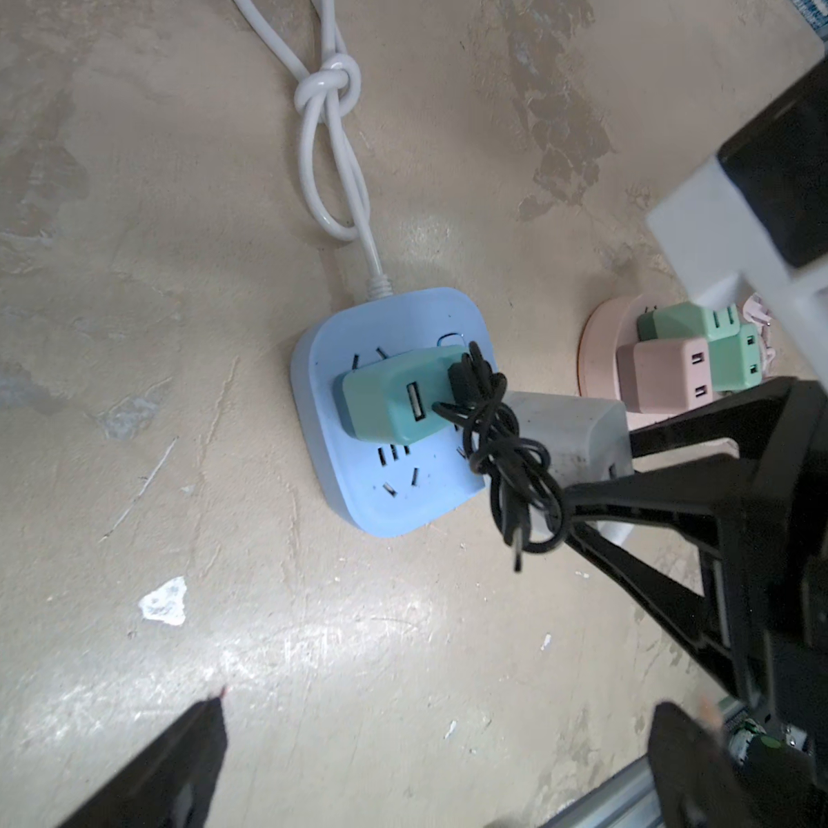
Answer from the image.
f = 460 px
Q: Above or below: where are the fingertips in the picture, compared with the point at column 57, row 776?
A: above
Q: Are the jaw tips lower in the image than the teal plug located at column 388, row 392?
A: yes
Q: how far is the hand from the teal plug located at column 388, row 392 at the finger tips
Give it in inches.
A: 3.8 inches
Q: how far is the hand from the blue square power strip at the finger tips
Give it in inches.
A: 4.7 inches
